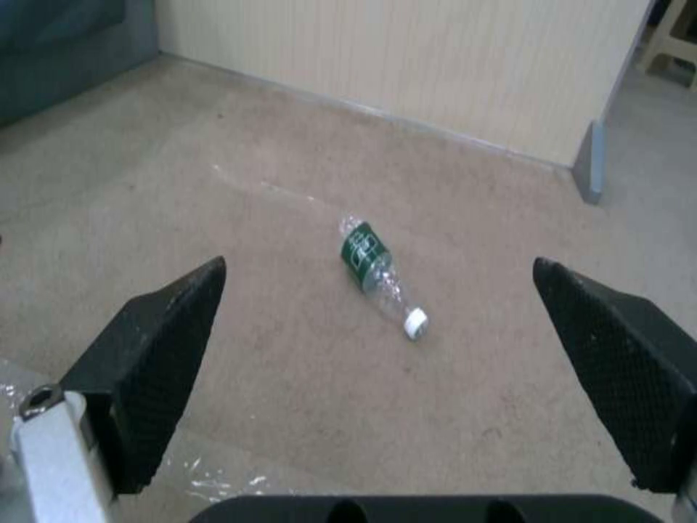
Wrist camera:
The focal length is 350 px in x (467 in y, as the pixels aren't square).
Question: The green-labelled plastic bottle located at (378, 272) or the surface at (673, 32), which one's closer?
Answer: The green-labelled plastic bottle located at (378, 272)

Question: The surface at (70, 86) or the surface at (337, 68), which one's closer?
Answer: The surface at (70, 86)

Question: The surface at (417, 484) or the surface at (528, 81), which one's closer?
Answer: The surface at (417, 484)

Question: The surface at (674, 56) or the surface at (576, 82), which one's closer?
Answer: The surface at (576, 82)

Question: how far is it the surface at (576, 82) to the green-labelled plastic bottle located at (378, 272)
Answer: 30.2 inches

